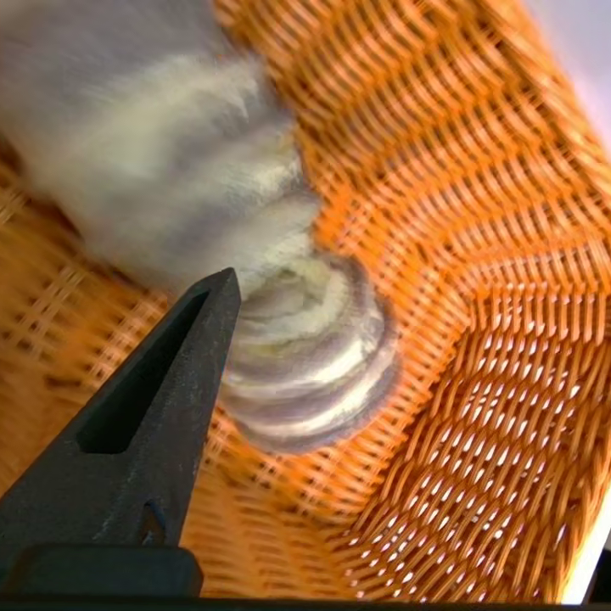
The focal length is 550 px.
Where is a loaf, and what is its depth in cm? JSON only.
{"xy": [181, 169], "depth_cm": 13.8}
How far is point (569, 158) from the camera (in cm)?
18.7
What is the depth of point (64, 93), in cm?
12.8
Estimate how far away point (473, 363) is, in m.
0.254
